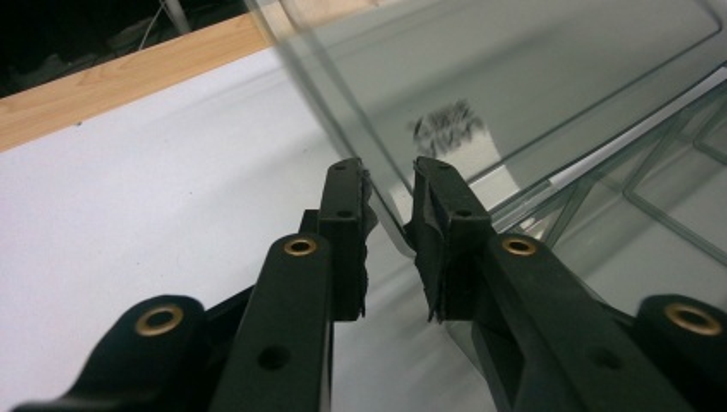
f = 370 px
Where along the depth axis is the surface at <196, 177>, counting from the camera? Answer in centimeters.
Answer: Roughly 17.2 cm.
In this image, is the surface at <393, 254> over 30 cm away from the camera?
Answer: No.
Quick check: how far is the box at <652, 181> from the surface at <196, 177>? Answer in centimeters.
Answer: Roughly 19.7 cm.
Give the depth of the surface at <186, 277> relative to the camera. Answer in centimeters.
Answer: Roughly 14.0 cm.
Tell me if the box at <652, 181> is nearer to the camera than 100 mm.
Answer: No.
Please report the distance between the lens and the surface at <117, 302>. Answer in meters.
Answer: Roughly 0.135 m.
